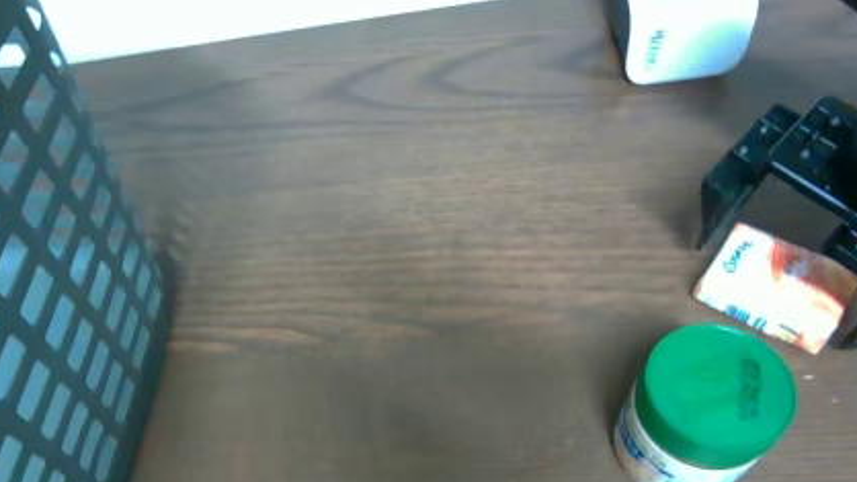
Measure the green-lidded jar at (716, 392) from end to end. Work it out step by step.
True span ≈ 9.8 cm
Opposite edges: (633, 477), (766, 343)
Span in pixels = √((766 - 633)² + (477 - 343)²) = 189 px
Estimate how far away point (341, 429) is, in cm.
41.8
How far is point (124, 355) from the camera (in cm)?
39.0
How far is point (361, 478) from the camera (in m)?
0.399
